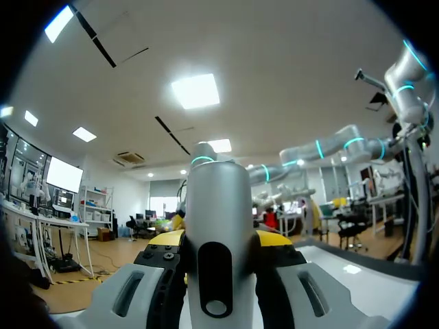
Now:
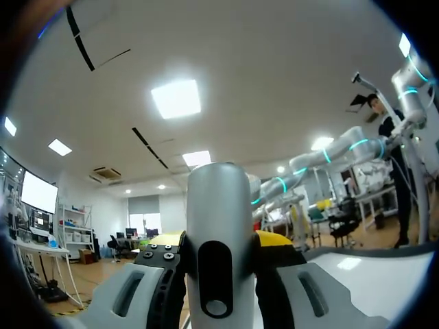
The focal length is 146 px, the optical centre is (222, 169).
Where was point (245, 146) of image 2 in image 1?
[264, 136]
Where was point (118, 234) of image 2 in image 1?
[137, 215]
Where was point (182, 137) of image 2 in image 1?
[202, 126]
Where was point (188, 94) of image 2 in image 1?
[206, 86]
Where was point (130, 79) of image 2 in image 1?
[151, 73]
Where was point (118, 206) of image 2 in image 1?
[140, 189]
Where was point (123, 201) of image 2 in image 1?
[145, 184]
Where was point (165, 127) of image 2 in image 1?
[186, 116]
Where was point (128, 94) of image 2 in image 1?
[150, 87]
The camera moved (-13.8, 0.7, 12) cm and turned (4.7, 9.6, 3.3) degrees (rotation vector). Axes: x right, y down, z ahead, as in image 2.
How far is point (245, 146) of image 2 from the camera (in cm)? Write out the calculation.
Match in image 1: (264, 136)
Lens distortion: small
Without the rotation = (264, 136) rotated by (-4.7, -9.6, -3.3) degrees = (237, 148)
Shift in x = 237 - 245 = -8 px, too small to triangulate
Estimated depth ≈ 335.5 cm
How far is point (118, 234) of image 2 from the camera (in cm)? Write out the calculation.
Match in image 1: (137, 215)
Lens distortion: too large to triangulate
Estimated depth ≈ 422.1 cm
